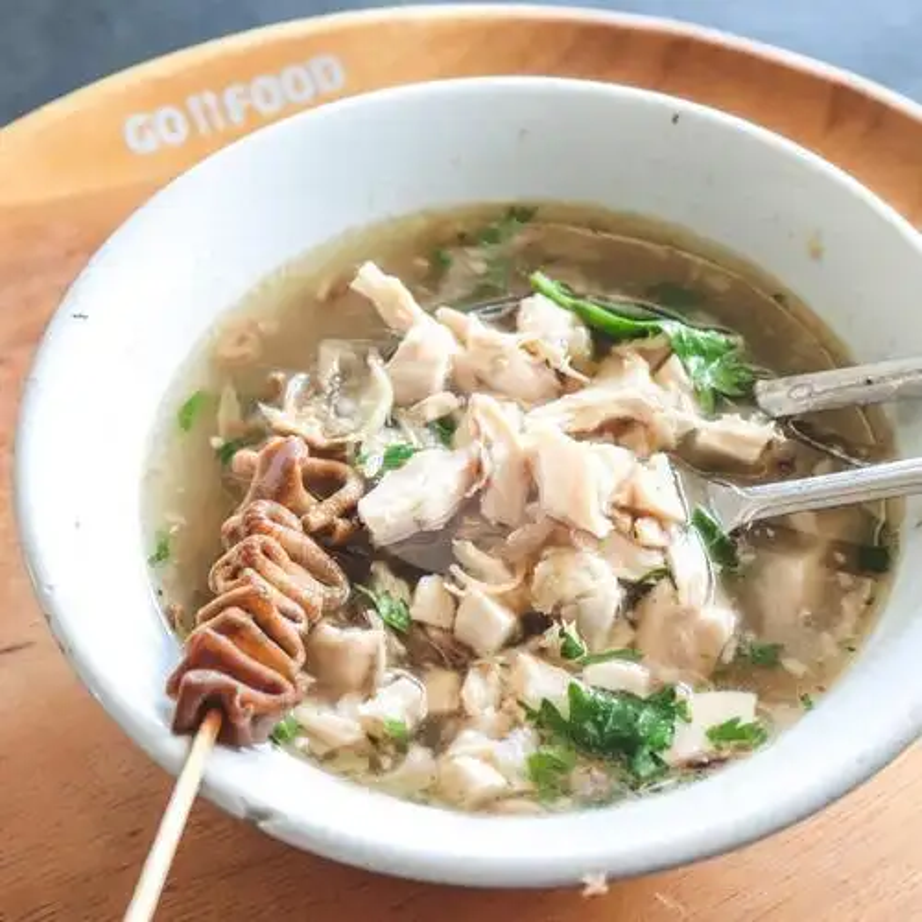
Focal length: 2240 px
approx. length of the parsley garnish at [683, 338] (millimeters)	42
the chicken piece at [620, 404]_width (millimeters)	17
the brown coiled intestine at [266, 592] real width (millimeters)	19
proximity winner the brown coiled intestine at [266, 592] vs the parsley garnish at [683, 338]	brown coiled intestine
the brown coiled intestine at [266, 592] distance from the chicken piece at [620, 404] (millimeters)	74
